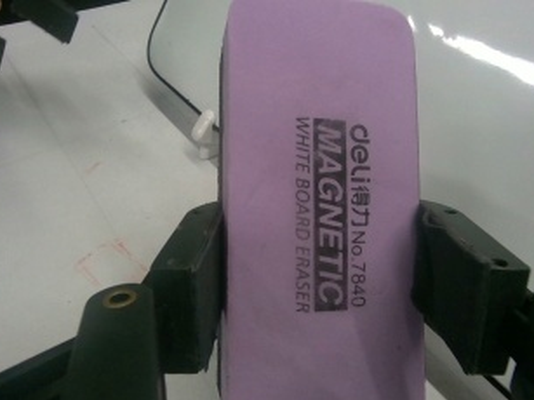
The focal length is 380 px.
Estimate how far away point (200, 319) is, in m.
0.072
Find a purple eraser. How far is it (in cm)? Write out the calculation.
Position in the image: (324, 320)
Edges: (225, 208), (416, 208)
Span in pixels = 416 − 225 = 191 px
Actual span ≈ 4.6 cm
Depth = focal length × actual span / span in pixels = 380 × 4.6 / 191 = 9.2 cm
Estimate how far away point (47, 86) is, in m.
0.339
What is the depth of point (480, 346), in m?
0.071
